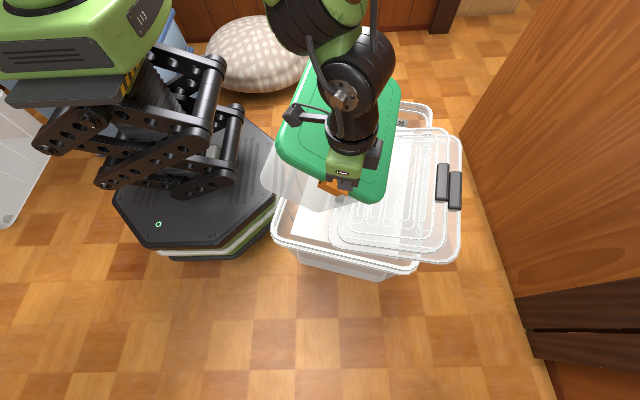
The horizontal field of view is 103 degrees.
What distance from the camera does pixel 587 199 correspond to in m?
0.599

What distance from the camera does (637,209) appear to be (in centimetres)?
50.2

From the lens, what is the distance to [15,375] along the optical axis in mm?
822

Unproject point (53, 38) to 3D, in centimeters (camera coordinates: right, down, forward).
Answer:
(-38.2, -23.1, 36.7)

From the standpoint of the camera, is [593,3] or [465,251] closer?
[593,3]

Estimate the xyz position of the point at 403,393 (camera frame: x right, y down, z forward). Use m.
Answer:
(0.246, 0.571, 0.756)

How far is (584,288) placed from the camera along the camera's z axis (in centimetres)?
61.1

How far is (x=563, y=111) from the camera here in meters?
0.651

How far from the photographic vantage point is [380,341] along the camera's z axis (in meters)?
0.819

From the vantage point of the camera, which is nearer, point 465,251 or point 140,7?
point 140,7

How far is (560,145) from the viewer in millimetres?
663

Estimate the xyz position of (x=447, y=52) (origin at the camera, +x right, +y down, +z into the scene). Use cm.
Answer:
(71.7, -83.0, 144.0)

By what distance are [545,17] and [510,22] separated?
1151mm

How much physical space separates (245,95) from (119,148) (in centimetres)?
88.8

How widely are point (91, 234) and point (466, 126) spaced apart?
162.0 cm

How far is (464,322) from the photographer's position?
0.832m

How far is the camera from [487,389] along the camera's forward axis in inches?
29.57

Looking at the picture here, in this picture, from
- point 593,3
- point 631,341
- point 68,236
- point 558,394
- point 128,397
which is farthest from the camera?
point 68,236

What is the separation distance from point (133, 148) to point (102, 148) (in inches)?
3.05

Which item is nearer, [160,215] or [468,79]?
[160,215]

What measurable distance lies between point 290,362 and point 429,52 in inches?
65.00

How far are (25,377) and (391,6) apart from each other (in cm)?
220.9

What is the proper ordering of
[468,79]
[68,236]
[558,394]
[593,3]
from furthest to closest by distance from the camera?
1. [468,79]
2. [68,236]
3. [558,394]
4. [593,3]
